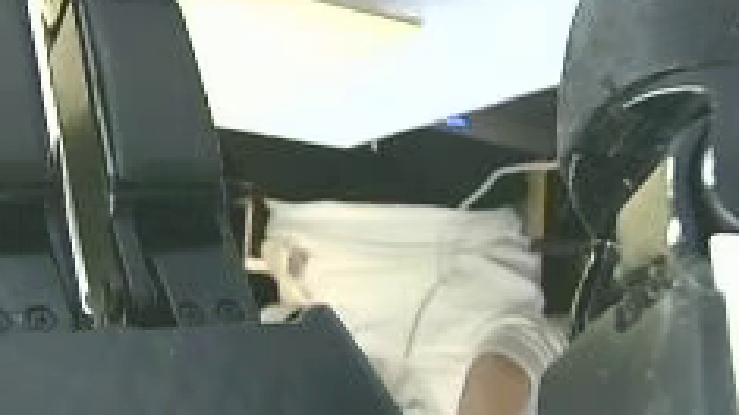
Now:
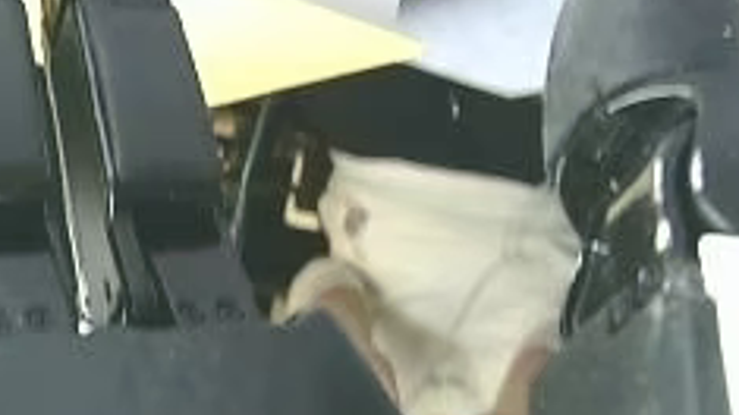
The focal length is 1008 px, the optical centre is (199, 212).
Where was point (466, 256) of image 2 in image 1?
[408, 281]
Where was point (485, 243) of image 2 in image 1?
[423, 267]
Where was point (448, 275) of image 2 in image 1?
[392, 301]
